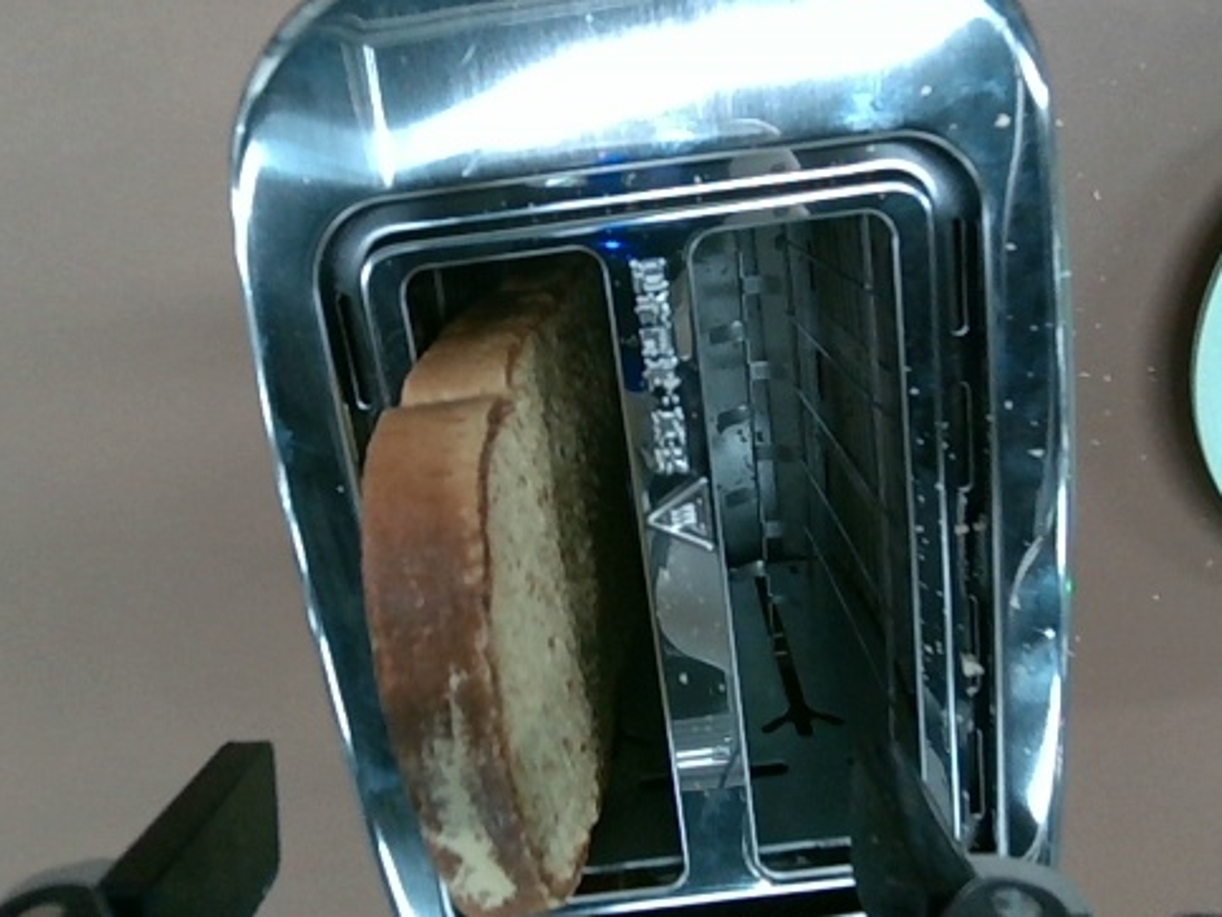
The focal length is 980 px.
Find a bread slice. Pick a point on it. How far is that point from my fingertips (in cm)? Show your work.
Where the fingertips would meet: at (567, 762), depth: about 16.4 cm
Bread slice: at (508, 584), depth: about 15.9 cm
Forward = object depth - fingertip depth = 15.9 - 16.4 = -0.5 cm
Right of the fingertips: about -0.9 cm
Down from the fingertips: about -3.1 cm
Distance = sqrt(forward^2 + right^2 + down^2) = sqrt((-0.5)^2 + (-0.9)^2 + (-3.1)^2) = 3.3 cm
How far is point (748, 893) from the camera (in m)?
0.212
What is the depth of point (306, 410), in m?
0.182
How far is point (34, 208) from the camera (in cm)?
34.8
